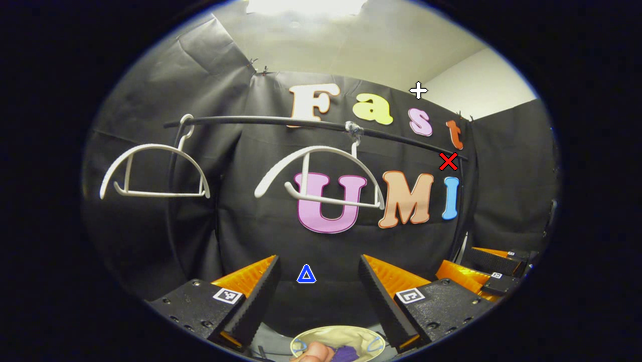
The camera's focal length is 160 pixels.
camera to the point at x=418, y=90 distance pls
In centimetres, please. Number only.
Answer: 164.9
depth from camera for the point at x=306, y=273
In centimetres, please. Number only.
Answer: 58.4
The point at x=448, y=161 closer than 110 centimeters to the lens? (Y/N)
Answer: Y.
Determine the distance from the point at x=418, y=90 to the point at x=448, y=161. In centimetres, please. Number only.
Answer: 182.2
